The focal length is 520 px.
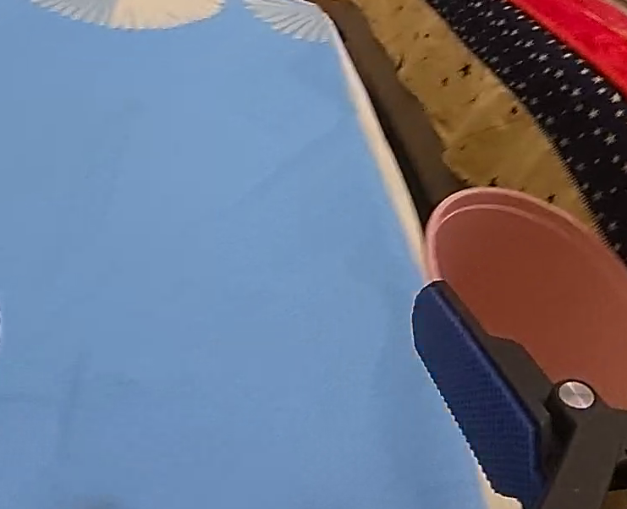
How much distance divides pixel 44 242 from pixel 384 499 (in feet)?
0.716

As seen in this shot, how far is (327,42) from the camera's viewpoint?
53.6 centimetres

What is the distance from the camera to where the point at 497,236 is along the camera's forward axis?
0.482m

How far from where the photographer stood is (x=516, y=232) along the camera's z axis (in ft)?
1.584

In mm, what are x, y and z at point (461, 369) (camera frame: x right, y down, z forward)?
(29, 23, 98)

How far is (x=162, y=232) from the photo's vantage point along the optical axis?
29.4 centimetres

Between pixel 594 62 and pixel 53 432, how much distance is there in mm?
593

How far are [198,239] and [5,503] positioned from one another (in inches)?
7.27

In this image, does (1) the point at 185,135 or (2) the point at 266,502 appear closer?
(2) the point at 266,502

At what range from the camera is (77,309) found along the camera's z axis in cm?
23.9

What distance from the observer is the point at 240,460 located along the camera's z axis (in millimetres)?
215

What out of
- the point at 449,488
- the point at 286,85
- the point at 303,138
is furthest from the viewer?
the point at 286,85

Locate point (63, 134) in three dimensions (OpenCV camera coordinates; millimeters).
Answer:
(-172, -80, 325)

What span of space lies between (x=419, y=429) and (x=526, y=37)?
1.777 ft

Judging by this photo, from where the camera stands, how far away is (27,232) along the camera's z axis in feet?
0.843

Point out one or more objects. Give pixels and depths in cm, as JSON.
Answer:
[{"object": "tabletop", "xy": [81, 179], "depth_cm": 30.1}]

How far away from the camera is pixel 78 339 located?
22.7 centimetres

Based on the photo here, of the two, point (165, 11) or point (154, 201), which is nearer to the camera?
point (154, 201)
